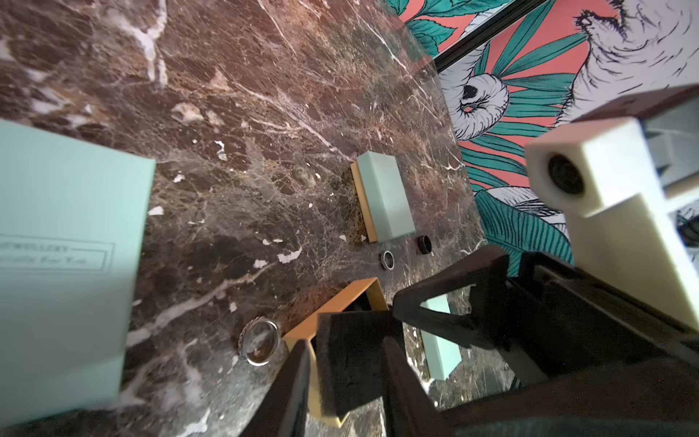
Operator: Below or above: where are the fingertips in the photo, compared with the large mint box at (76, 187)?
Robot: Below.
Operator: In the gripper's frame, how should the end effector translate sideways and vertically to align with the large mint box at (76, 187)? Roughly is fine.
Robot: Left: 9 centimetres and up: 6 centimetres.
